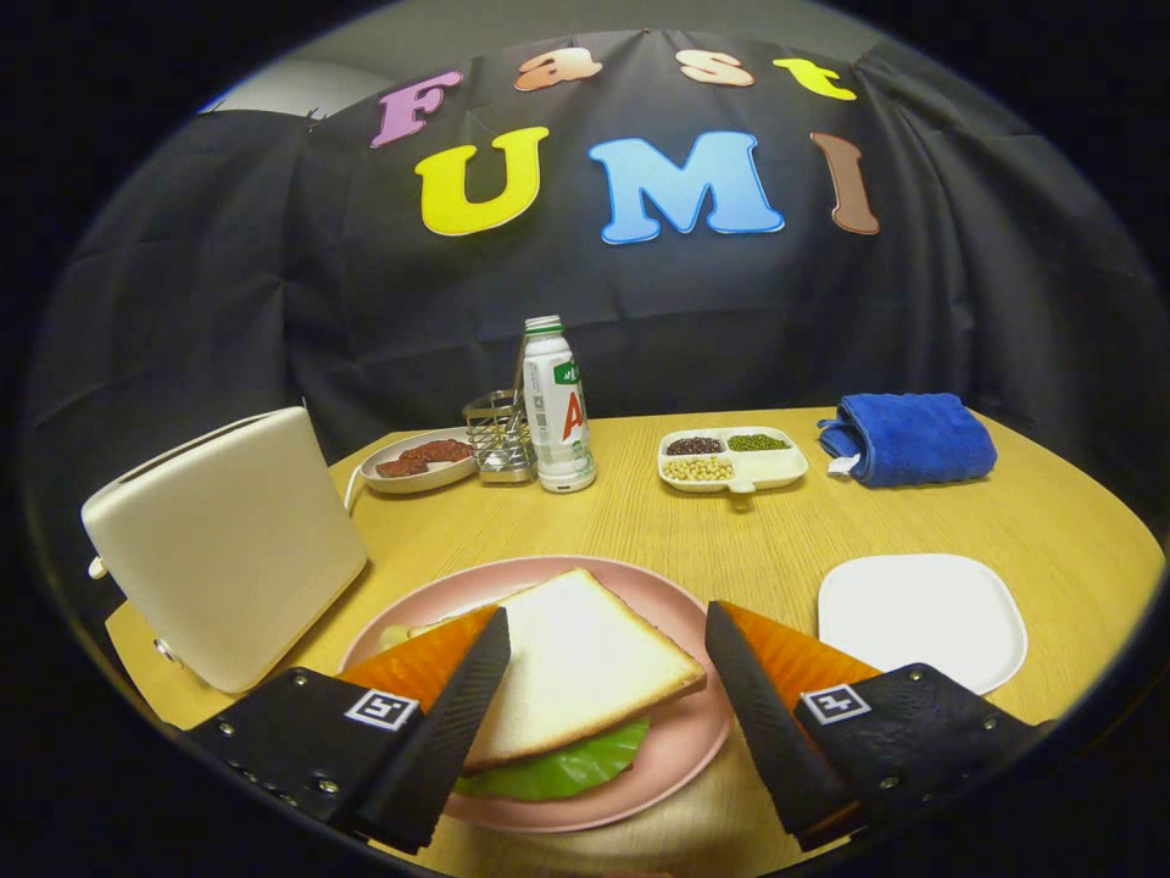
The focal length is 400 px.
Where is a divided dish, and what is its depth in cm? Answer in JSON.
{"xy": [733, 460], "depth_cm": 43.1}
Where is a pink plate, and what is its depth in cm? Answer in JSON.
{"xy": [673, 745], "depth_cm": 12.7}
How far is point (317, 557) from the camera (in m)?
0.231
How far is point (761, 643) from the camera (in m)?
0.107
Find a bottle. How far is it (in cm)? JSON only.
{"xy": [556, 409], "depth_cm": 40.3}
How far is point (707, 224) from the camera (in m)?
0.619
